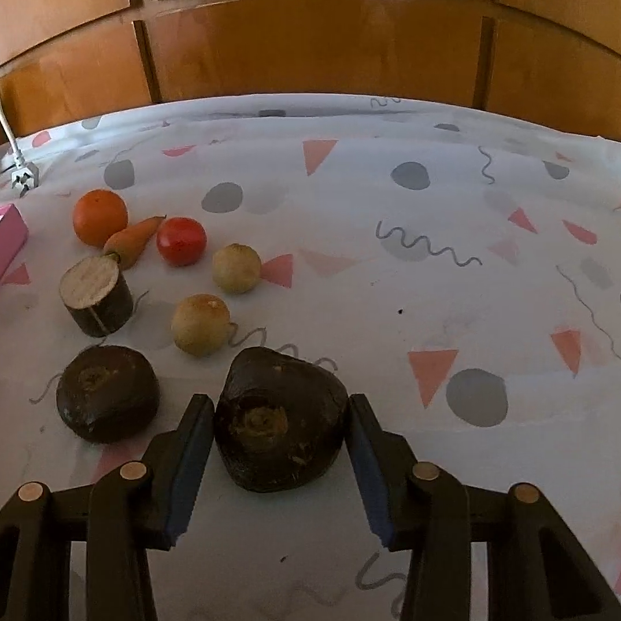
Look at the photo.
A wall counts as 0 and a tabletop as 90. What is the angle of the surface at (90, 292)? about 81°
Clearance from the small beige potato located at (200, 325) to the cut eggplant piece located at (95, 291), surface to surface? about 1.3 inches
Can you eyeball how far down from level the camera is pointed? about 49°
